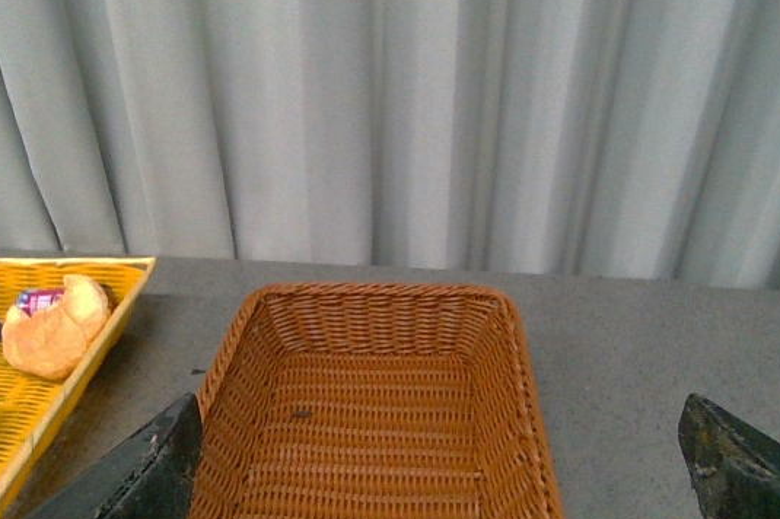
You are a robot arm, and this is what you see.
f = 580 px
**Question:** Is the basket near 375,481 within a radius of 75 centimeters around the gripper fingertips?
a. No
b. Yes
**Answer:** b.

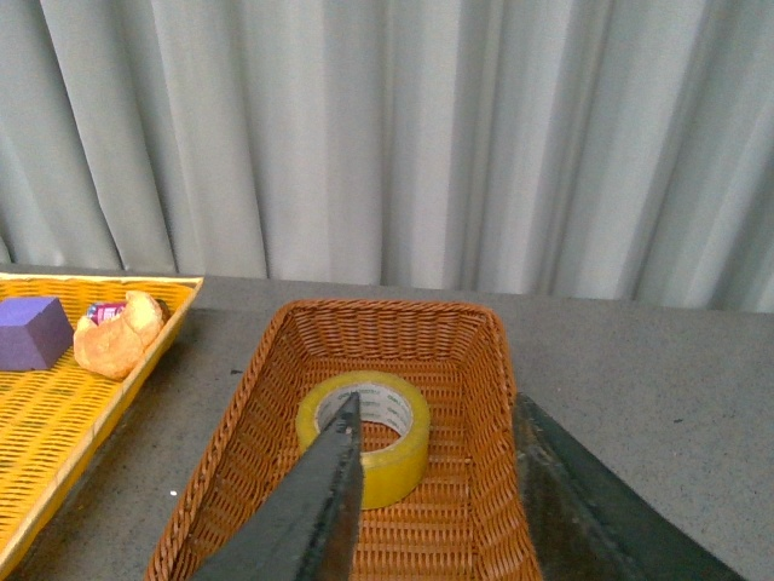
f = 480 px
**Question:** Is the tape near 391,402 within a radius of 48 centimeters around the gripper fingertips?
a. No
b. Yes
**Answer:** b.

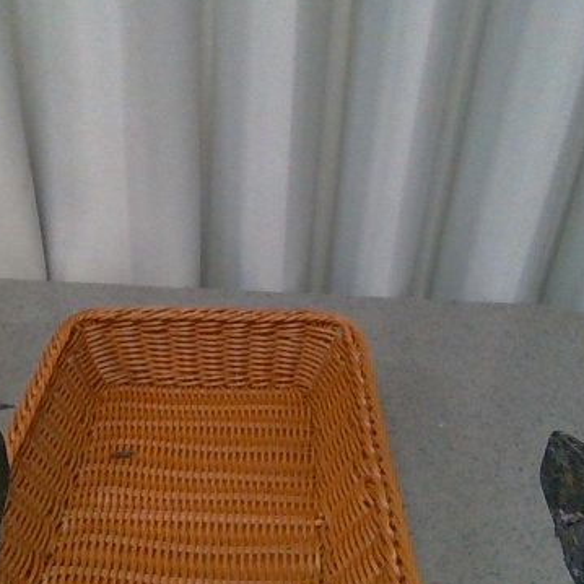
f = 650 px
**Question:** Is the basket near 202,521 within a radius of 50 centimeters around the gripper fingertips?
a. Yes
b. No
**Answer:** a.

